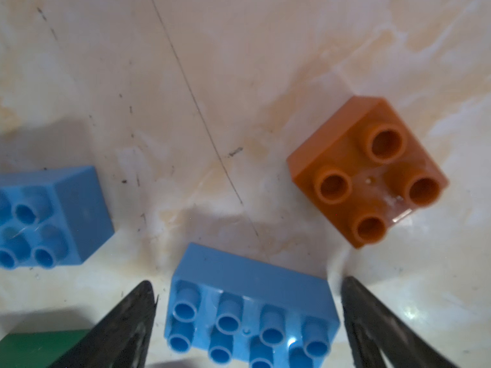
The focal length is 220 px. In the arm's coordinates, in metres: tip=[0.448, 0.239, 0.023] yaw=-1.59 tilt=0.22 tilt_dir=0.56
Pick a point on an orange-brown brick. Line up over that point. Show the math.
Orange-brown brick: pixel (362, 168)
Spot straight below the gripper: (248, 291)
Gap right in the image ≈ 0.033 m
Gap up in the image ≈ 0.059 m
Image right, in the arm's axes = (cos(yaw), sin(yaw)) = (cos(-1.59), sin(-1.59)) = (-0.019, -1.000)
Image up, in the arm's axes = (-sin(yaw), cos(yaw)) = (1.000, -0.019)
Move = gap right * image right + gap up * image up = 0.033 * (-0.019, -1.000) + 0.059 * (1.000, -0.019) = (0.058, -0.034) m
New position = tip + move = (0.448, 0.239) + (0.058, -0.034) = (0.506, 0.205) m
Length of the move = sqrt(0.058^2 + (-0.034)^2) = 0.067 m
Already lined up (within 0.02 m)? 0.067 >= 0.02, so no
